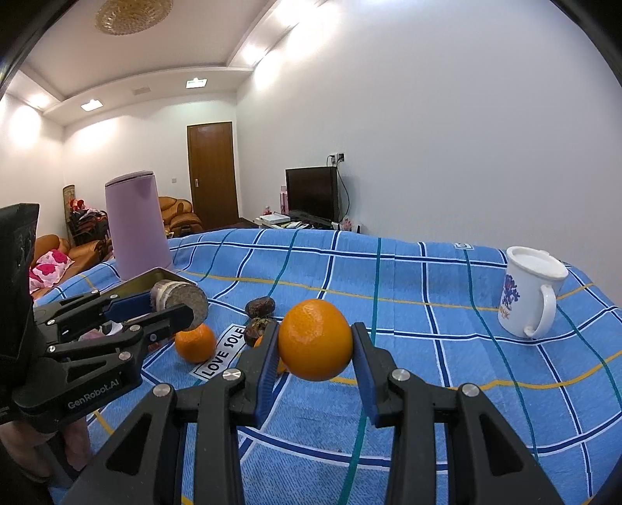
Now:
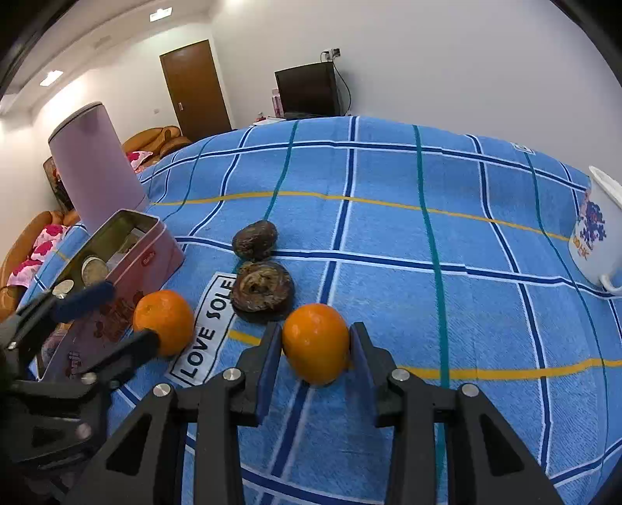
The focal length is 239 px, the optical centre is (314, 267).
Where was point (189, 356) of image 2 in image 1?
[209, 365]
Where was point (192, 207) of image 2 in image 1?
[213, 280]
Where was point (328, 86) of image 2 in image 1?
[331, 188]
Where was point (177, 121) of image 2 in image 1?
[190, 197]
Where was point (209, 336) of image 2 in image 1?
[224, 356]
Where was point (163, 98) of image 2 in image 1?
[182, 170]
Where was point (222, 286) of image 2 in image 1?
[236, 331]
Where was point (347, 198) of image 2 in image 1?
[323, 290]
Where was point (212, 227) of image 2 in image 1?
[229, 296]
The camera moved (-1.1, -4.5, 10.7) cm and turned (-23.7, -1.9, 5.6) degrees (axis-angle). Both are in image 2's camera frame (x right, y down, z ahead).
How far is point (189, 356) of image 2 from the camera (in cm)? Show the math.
Match in image 1: (209, 365)
Lens distortion: too large to triangulate
Depth ~ 13.8 cm
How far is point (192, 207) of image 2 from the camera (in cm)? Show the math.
Match in image 1: (213, 280)
Lens distortion: too large to triangulate
Depth ~ 28.2 cm
